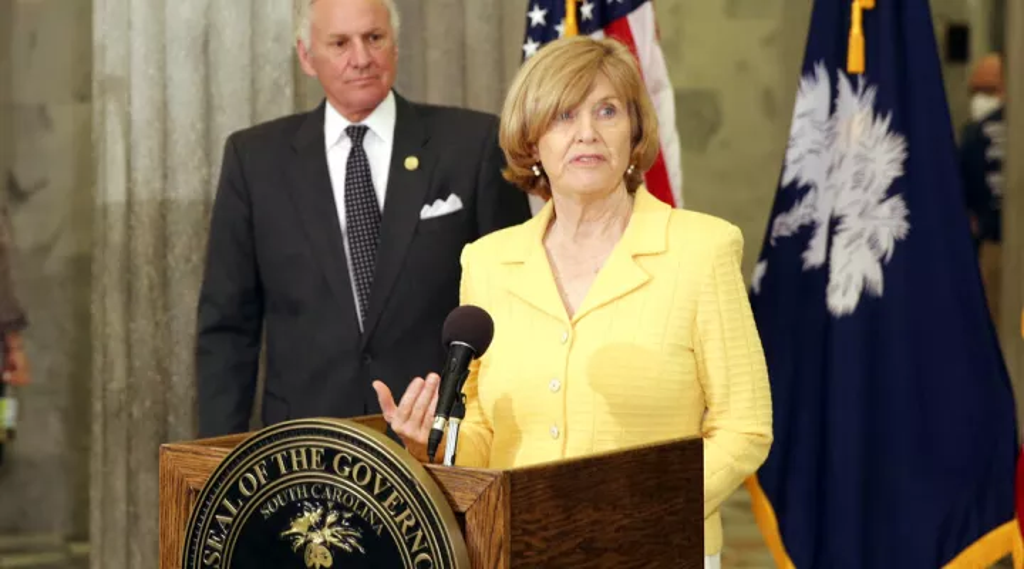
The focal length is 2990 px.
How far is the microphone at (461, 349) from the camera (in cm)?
327.1
